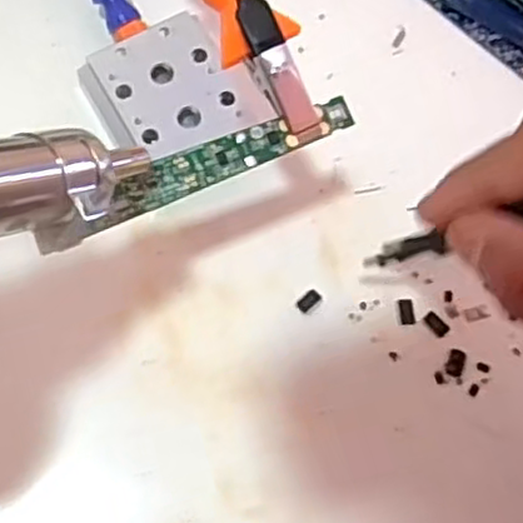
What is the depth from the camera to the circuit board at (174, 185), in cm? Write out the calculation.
Opposite edges: (35, 237), (347, 103)
True span across the line of sight ≈ 10.0 cm
Apparent span = √((347 - 35)² + (237 - 103)²) = 340 px
Focal length ≈ 790 px
Distance from the camera = focal length × true span / apparent span = 790 × 10.0 / 340 = 23.2 cm
